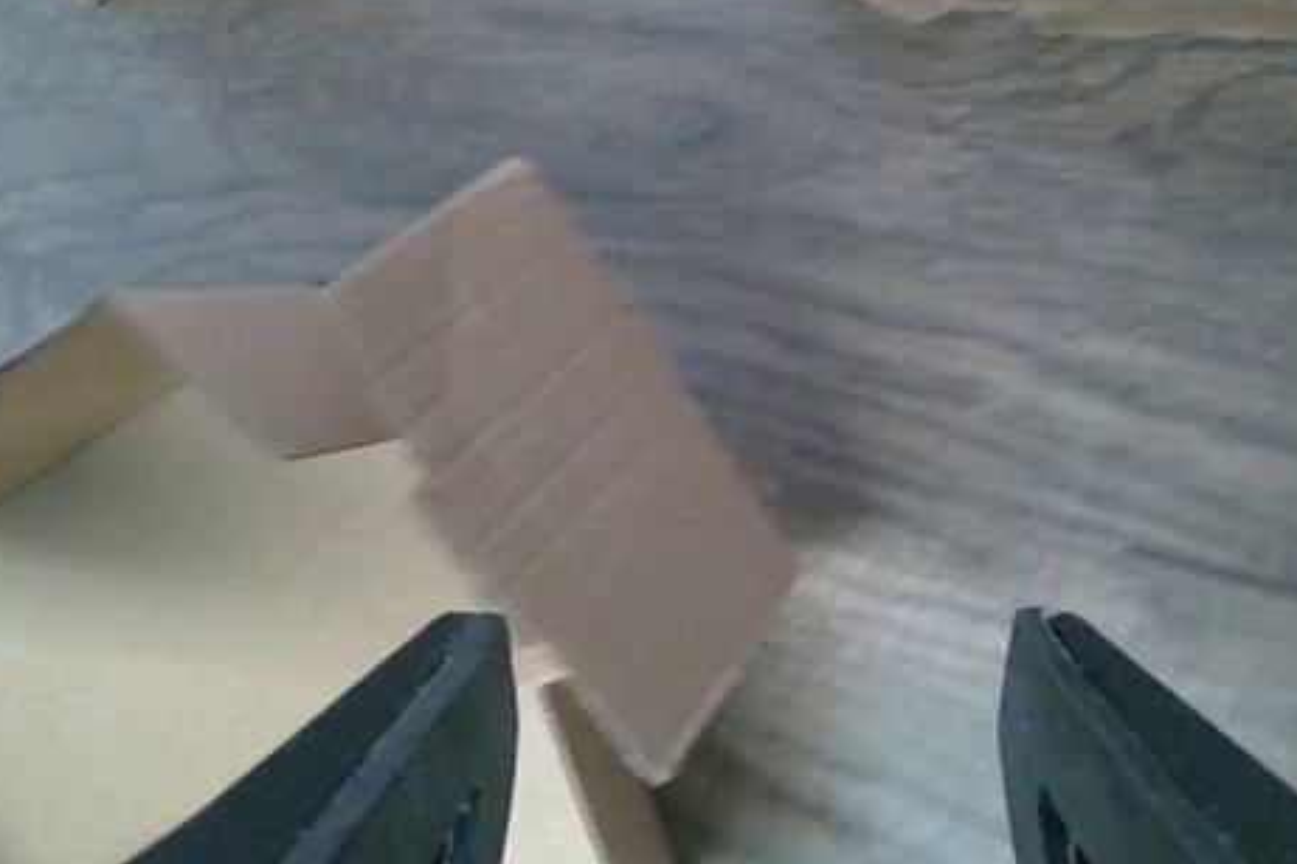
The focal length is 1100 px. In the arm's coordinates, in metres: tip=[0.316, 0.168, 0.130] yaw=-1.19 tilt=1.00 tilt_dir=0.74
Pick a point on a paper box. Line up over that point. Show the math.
Paper box: at (229, 491)
Where the gripper would land: (1082, 754)
Gap right in the image ~ -0.150 m
Gap up in the image ~ 0.049 m
Image right, in the arm's axes = (cos(yaw), sin(yaw)) = (cos(-1.19), sin(-1.19)) = (0.372, -0.928)
Image up, in the arm's axes = (-sin(yaw), cos(yaw)) = (0.928, 0.372)
Move = gap right * image right + gap up * image up = -0.150 * (0.372, -0.928) + 0.049 * (0.928, 0.372) = (-0.010, 0.157) m
Goal = tip + move = (0.316, 0.168) + (-0.010, 0.157) = (0.306, 0.325) m
Length of the move = sqrt((-0.010)**2 + 0.157**2) = 0.157 m
Lined up already (within 0.02 m)? 0.157 >= 0.02, so no
